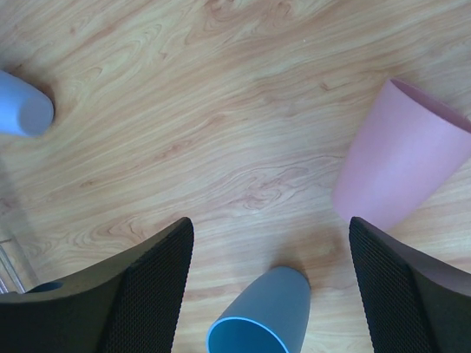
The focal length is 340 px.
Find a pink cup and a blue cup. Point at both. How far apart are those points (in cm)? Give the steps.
Pink cup: at (413, 141), depth: about 21.0 cm
Blue cup: at (255, 339), depth: about 32.7 cm
Offset in the image plane: about 20.9 cm
Depth offset = 32.7 - 21.0 = 11.7 cm
Distance = sqrt(offset in the image plane^2 + depth offset^2) = sqrt(20.9^2 + 11.7^2) = 24.0 cm
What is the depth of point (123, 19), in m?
0.346
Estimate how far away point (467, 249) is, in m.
0.290
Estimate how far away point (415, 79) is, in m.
0.268
